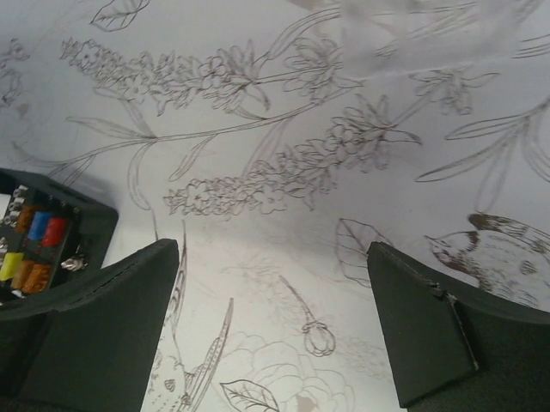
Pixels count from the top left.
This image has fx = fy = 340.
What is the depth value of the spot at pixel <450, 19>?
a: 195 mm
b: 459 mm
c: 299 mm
a

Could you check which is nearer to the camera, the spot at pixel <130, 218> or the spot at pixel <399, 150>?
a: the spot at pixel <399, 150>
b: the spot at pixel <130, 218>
a

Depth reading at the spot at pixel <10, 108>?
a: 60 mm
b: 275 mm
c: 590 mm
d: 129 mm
b

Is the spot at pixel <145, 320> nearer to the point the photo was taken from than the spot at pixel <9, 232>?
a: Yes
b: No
a

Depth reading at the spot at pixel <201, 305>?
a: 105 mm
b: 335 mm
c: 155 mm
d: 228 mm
d

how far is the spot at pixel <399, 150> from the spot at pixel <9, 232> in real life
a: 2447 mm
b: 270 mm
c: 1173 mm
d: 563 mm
b

